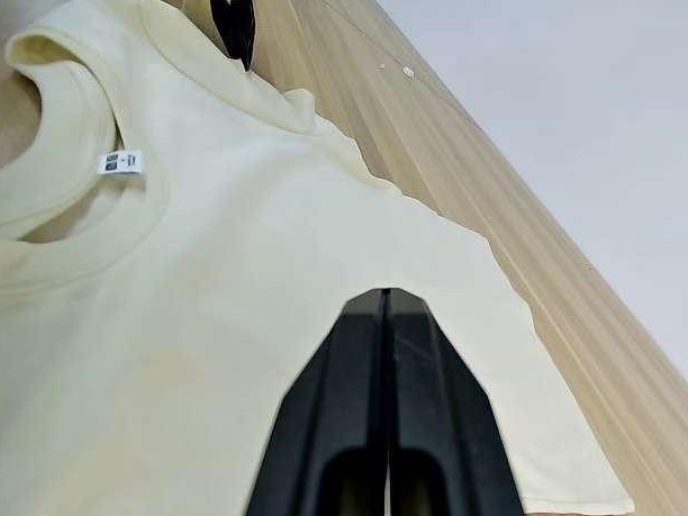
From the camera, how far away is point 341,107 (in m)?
0.416

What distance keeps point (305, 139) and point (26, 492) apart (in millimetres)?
293

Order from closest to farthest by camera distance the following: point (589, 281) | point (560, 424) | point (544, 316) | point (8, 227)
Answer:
point (8, 227)
point (560, 424)
point (544, 316)
point (589, 281)

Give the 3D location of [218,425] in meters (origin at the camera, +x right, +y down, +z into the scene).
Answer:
(-0.054, 0.072, 0.146)

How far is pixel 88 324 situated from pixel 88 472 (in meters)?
0.057

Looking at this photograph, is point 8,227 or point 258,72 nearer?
point 8,227

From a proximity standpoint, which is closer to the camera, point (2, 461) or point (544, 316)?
point (2, 461)

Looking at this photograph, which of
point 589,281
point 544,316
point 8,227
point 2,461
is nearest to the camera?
point 2,461

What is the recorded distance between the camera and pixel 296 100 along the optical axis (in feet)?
1.151

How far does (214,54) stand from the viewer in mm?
291

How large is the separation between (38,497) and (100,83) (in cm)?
21.1

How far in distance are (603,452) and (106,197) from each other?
16.77 inches

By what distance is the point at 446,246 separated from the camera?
1.148 ft

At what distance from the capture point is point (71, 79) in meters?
0.200

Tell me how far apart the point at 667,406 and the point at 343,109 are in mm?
577

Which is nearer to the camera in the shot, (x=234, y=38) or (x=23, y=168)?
(x=23, y=168)

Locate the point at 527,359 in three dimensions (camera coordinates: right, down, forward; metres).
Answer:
(0.176, 0.097, 0.317)

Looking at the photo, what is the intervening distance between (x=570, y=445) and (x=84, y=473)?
0.329m

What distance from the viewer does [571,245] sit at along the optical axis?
0.579 metres

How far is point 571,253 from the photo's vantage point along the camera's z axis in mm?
563

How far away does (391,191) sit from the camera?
0.356 m

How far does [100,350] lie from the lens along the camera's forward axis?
0.461 ft

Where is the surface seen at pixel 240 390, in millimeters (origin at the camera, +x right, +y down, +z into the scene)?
(-49, 63, 160)
